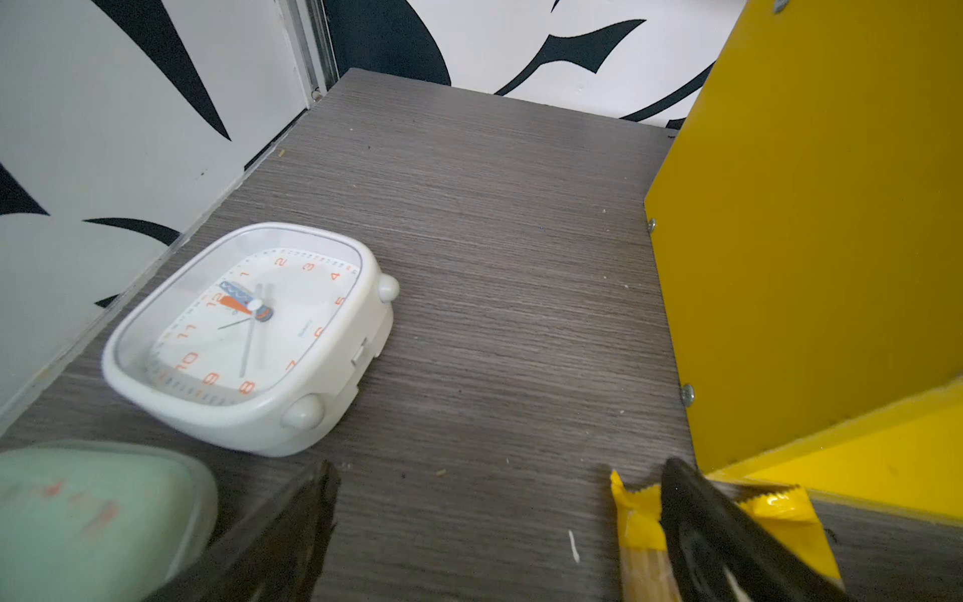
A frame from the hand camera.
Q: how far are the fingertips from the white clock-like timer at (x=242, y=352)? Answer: around 0.110 meters
